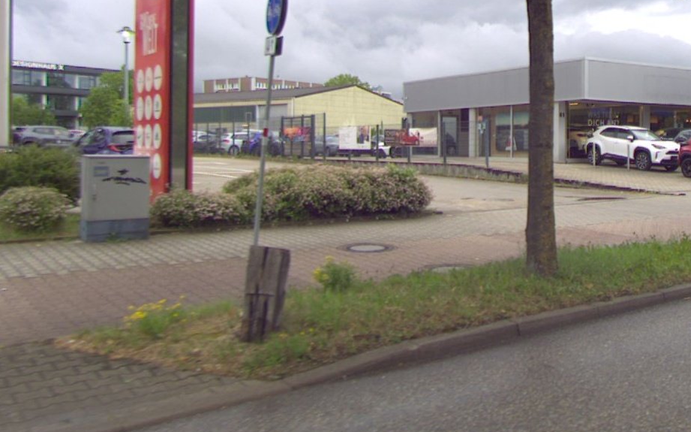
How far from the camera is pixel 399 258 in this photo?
9.06 meters

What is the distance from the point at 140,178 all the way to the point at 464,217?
17.8ft

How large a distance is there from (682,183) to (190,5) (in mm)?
15006

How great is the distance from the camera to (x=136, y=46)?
41.9 feet

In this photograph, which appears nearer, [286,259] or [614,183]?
[286,259]

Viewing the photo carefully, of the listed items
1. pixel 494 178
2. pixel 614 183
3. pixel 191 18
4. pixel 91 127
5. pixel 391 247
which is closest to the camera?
pixel 391 247

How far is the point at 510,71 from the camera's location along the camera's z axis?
3107 cm

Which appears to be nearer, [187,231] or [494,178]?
[187,231]

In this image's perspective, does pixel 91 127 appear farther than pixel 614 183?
Yes

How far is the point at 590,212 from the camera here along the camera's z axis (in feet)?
45.9

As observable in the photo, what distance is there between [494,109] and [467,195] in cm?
1688

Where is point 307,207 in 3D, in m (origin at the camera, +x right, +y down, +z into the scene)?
(-0.59, -0.14, 12.59)

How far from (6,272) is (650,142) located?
22.6 m

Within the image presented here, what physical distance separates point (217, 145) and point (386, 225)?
127 ft

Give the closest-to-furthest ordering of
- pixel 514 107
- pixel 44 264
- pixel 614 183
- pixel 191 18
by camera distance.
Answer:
pixel 44 264, pixel 191 18, pixel 614 183, pixel 514 107

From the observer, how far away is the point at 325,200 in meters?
12.5

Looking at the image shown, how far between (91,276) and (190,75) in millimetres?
4456

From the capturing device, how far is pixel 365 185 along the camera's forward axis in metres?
12.9

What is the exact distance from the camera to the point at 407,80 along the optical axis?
129 ft

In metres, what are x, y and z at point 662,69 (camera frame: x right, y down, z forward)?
(12.96, -5.69, 28.61)

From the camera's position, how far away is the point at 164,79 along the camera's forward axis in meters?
11.7

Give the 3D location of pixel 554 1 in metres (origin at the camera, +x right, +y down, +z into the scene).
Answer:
(2.05, -2.02, 6.97)

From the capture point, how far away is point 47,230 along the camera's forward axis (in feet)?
35.1
